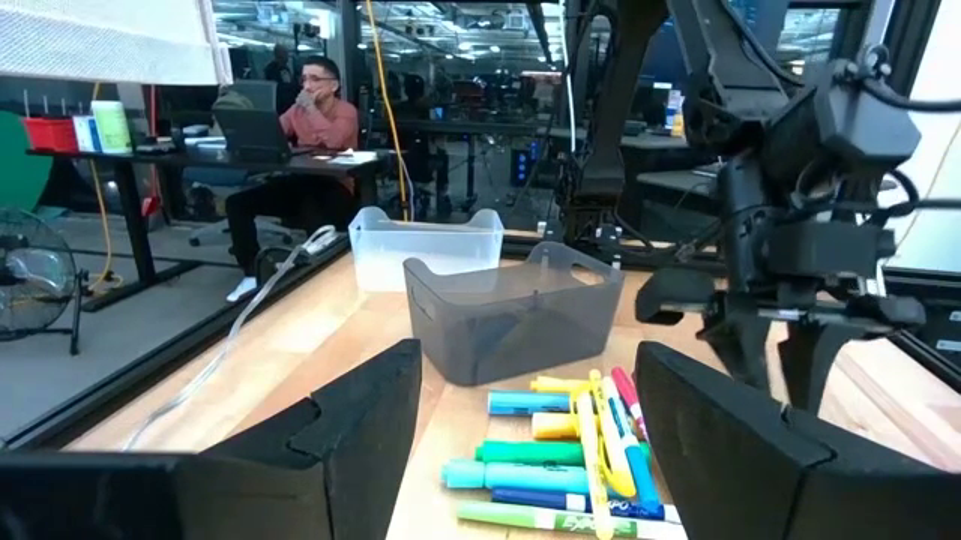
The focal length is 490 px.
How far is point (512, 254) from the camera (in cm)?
80.6
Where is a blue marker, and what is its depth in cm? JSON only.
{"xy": [508, 404], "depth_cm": 38.8}
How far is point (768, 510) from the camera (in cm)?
6.4
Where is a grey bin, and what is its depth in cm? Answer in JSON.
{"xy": [508, 321], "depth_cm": 41.7}
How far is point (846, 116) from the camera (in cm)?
29.4
